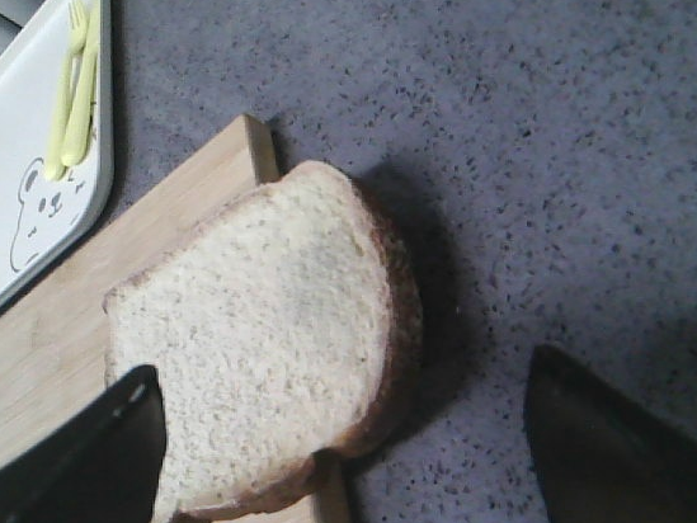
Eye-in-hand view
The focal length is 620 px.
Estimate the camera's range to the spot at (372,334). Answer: 179 millimetres
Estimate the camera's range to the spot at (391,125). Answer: 241 millimetres
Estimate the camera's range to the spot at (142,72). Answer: 392 millimetres
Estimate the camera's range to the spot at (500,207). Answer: 201 millimetres
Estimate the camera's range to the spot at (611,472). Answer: 85 millimetres
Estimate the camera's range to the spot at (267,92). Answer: 301 millimetres
